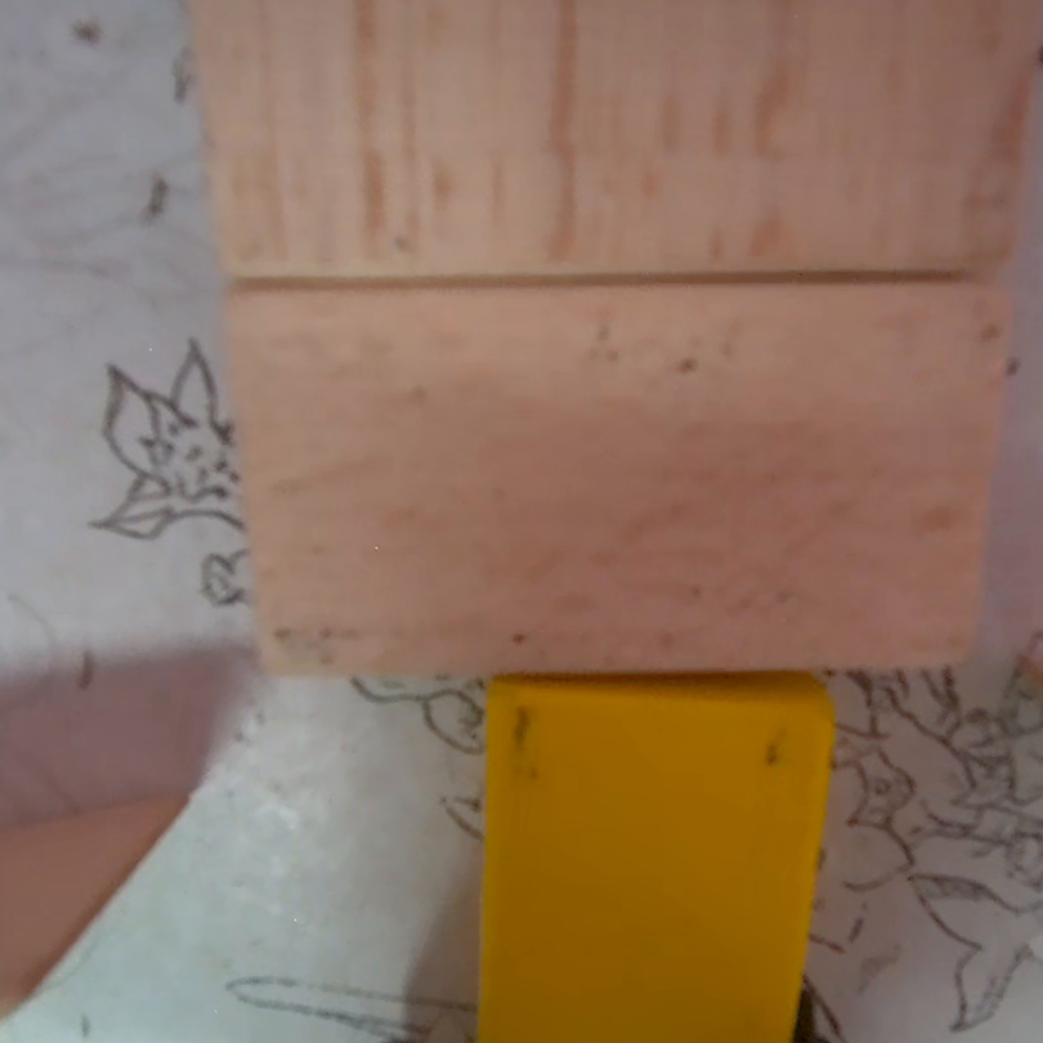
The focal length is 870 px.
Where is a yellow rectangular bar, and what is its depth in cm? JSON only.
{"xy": [652, 786], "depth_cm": 7.5}
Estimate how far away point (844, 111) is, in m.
0.062
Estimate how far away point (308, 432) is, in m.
0.067
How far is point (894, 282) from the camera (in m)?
0.065
